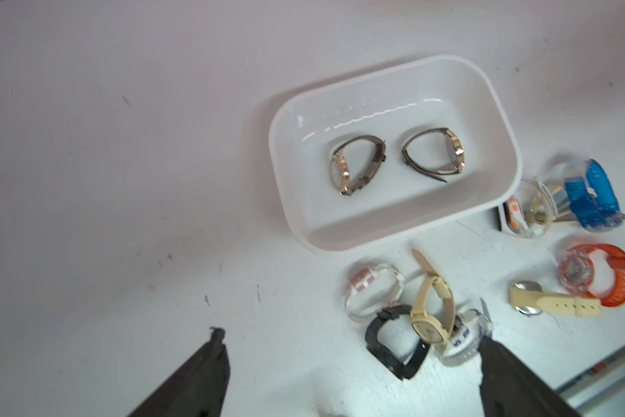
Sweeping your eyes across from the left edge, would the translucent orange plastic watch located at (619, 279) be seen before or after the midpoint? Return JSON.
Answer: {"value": "after"}
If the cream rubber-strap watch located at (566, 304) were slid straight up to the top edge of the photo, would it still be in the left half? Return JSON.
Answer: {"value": "no"}
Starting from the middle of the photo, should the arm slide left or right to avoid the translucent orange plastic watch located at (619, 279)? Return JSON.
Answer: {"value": "left"}
